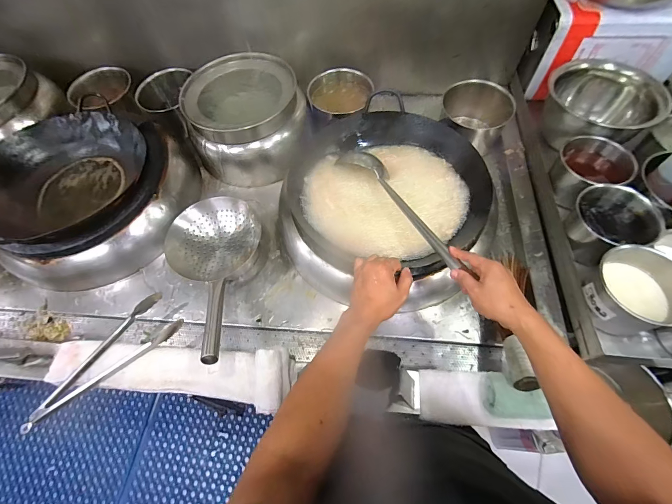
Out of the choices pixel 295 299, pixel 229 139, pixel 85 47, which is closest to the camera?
pixel 295 299

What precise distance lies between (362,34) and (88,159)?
3.053ft

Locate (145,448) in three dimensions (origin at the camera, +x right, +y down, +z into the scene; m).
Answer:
(-0.819, 0.846, 1.396)

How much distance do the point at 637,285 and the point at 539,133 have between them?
50.6cm

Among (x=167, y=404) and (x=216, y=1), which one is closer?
(x=216, y=1)

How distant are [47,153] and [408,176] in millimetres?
1033

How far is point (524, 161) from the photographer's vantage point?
900 millimetres

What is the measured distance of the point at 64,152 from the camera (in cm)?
95.9

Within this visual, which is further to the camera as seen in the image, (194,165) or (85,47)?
(85,47)

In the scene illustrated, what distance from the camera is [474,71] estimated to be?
1057mm

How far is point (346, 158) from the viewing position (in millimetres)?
783

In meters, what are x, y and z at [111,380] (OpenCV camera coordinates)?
(-0.483, 0.277, 0.699)

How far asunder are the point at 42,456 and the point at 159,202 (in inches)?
55.07

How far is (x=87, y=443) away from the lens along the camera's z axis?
142.4 cm

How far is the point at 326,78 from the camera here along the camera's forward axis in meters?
1.004

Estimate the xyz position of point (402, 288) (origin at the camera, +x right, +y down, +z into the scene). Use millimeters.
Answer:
(109, 61, 537)

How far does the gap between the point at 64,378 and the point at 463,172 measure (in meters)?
1.017

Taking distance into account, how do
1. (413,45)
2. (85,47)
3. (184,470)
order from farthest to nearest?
(184,470)
(85,47)
(413,45)

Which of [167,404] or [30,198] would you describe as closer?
[30,198]

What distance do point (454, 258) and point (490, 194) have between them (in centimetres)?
26.6

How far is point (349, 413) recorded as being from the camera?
0.402 m

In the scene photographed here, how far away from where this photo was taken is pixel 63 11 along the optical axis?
1.104 meters

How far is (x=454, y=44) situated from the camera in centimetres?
99.8
